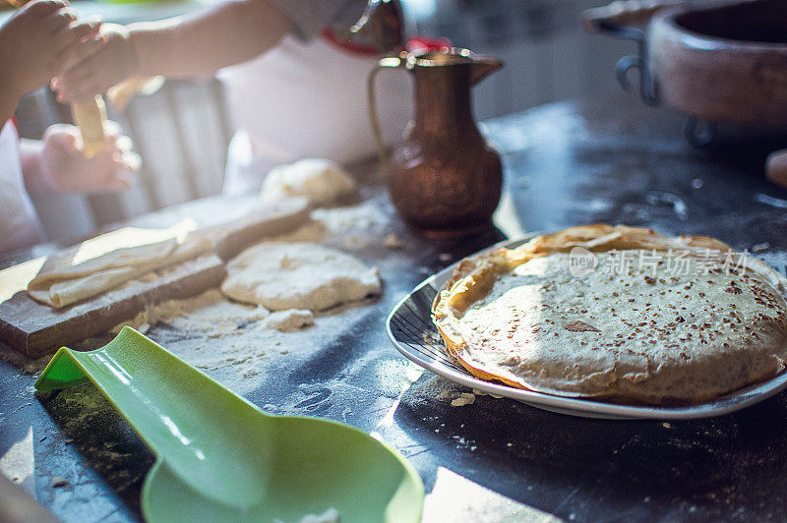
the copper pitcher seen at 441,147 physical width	0.10 meters
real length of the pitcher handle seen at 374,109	0.11 meters
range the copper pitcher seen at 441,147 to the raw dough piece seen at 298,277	0.17 meters
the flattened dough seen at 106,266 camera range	0.69 meters
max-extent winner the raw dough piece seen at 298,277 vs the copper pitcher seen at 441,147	The copper pitcher
